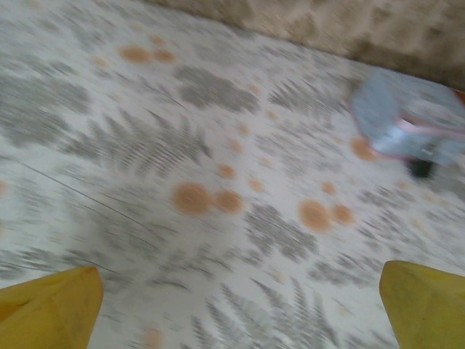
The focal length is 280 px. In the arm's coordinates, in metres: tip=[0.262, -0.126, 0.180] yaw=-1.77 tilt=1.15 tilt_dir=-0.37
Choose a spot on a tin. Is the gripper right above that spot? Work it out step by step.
Tin: pixel (403, 117)
Spot straight below the gripper: (167, 345)
Gap right in the picture ≈ 0.272 m
Gap up in the picture ≈ 0.269 m
Picture right, in the arm's axes = (cos(yaw), sin(yaw)) = (cos(-1.77), sin(-1.77)) = (-0.198, -0.980)
Picture up, in the arm's axes = (-sin(yaw), cos(yaw)) = (0.980, -0.198)
Move = gap right × picture right + gap up × picture up = 0.272 × (-0.198, -0.980) + 0.269 × (0.980, -0.198) = (0.210, -0.320) m
Goal = tip + move = (0.262, -0.126) + (0.210, -0.320) = (0.472, -0.446) m
Distance to move = √(0.210² + (-0.320)²) = 0.383 m
Lined up (within 0.02 m)? 0.383 ≥ 0.02, so no
